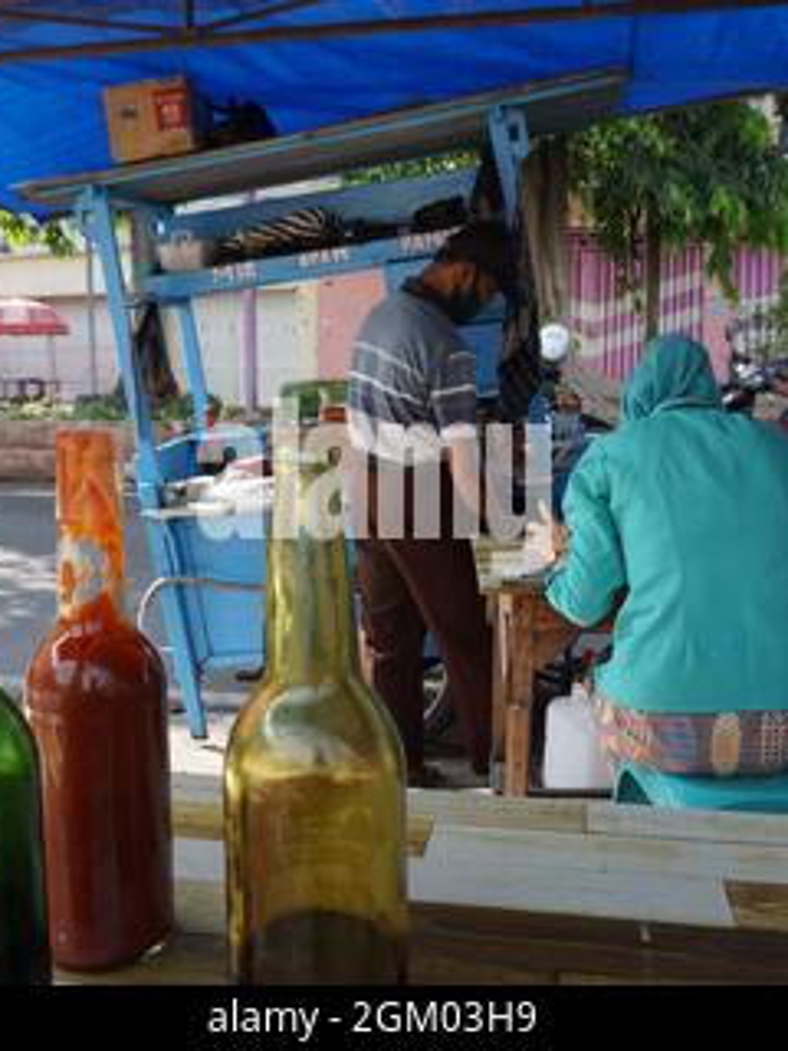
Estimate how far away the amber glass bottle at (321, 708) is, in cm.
79.5
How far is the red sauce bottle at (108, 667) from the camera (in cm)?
84.9
